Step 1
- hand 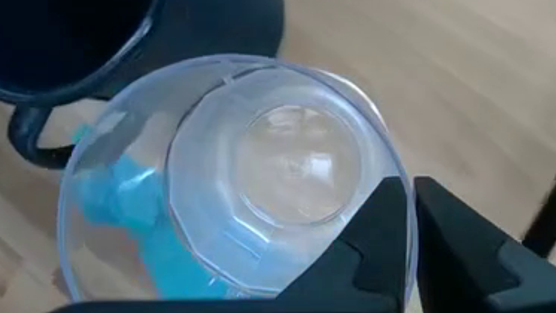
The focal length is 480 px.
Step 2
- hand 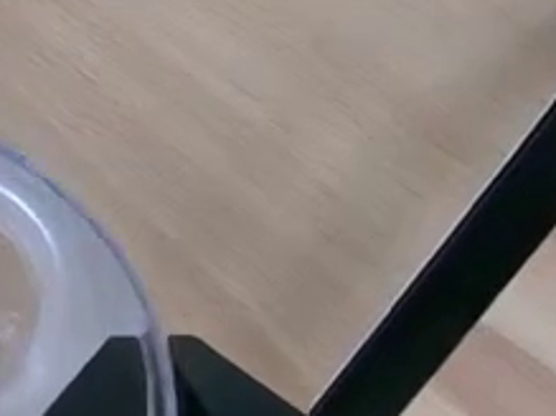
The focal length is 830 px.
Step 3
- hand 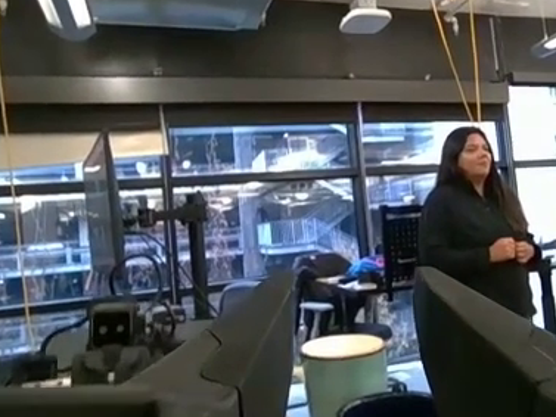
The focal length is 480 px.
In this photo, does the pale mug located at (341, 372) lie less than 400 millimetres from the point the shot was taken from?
no
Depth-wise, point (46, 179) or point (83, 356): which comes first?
point (83, 356)
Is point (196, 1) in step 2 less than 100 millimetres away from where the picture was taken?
no
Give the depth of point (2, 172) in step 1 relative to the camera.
517 millimetres
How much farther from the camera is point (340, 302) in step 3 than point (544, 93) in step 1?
2713 millimetres
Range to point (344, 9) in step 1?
217 millimetres
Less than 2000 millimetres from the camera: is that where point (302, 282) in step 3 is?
no
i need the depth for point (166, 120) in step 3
3457 millimetres
